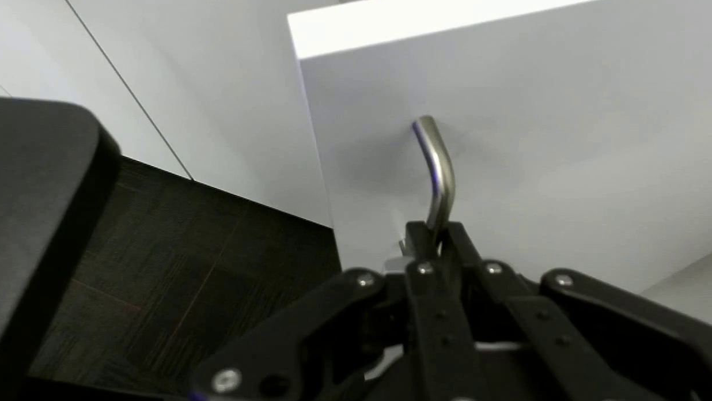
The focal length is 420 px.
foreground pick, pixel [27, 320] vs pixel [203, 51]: Pixel [27, 320].
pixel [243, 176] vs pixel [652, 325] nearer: Pixel [652, 325].
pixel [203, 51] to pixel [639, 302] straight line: 56.2 centimetres.
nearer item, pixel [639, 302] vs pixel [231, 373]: Pixel [231, 373].
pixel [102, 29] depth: 59.4 centimetres.
